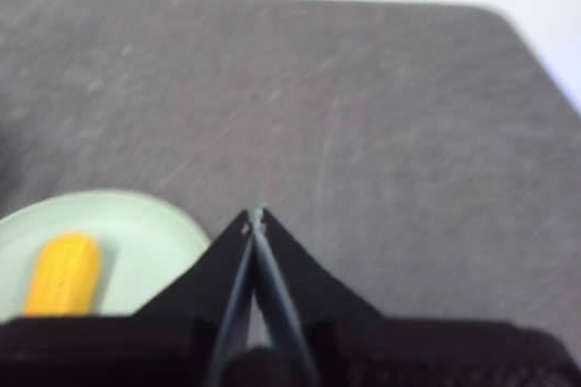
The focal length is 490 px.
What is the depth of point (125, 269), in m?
0.371
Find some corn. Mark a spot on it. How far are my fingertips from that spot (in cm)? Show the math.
Where the fingertips would meet: at (254, 221), depth ≈ 13.4 cm
Corn: at (64, 272), depth ≈ 32.4 cm
Ahead = object depth − fingertip depth = 32.4 − 13.4 = 19.0 cm
Right of the fingertips ≈ -12.5 cm
Down from the fingertips ≈ 7.0 cm
Straight-line distance = √(ahead² + right² + down²) = √(19.0² + (-12.5)² + 7.0²) = 23.8 cm
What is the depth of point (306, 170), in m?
0.467
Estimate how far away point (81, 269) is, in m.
0.331
